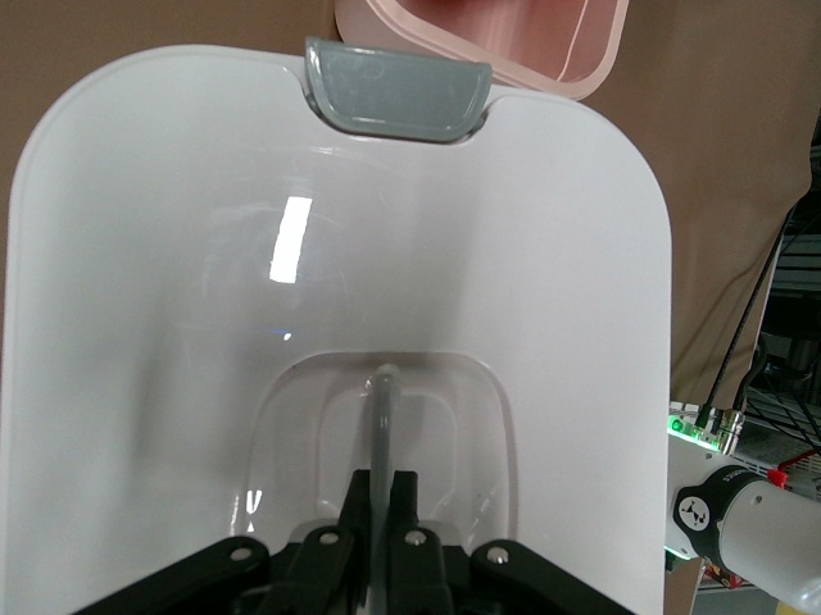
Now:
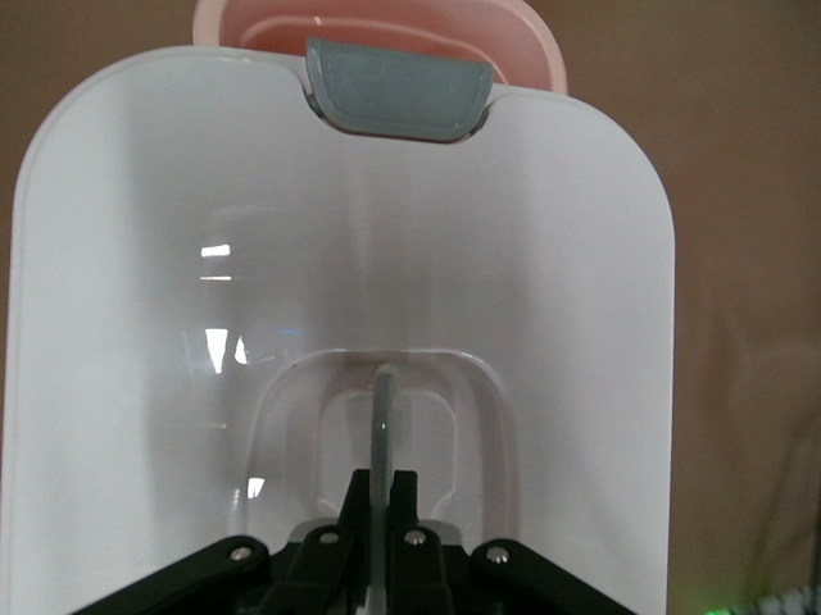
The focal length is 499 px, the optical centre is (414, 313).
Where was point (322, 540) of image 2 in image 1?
on the gripper
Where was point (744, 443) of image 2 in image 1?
[692, 268]
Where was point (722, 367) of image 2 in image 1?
[693, 195]
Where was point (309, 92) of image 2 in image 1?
moved
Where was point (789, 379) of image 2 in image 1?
[739, 232]
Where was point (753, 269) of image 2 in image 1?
[737, 127]
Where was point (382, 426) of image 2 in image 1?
moved
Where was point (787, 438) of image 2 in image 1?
[724, 280]
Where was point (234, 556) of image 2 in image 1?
on the gripper
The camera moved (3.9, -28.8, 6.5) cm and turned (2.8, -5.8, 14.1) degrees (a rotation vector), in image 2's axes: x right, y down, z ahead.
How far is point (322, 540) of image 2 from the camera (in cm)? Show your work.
Match in image 1: it moves with the camera, so can't triangulate
Estimated depth ≈ 11.6 cm
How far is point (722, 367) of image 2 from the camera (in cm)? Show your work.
Match in image 1: (693, 195)
Lens distortion: small
Without the rotation = (693, 195) rotated by (-2.8, 5.8, -14.1) degrees = (721, 140)
Disparity in y = 140 − 367 = -227 px
Pixels from centre = 140 − 313 = -173 px
Depth = (focal length × move down − pixels from centre × move ahead) / disparity = (499 × (-28.8) − (-173) × 6.5) / (-227) = (-14371.2 − (-1124.5)) / (-227) = -13246.7 / (-227) = 58.4 cm
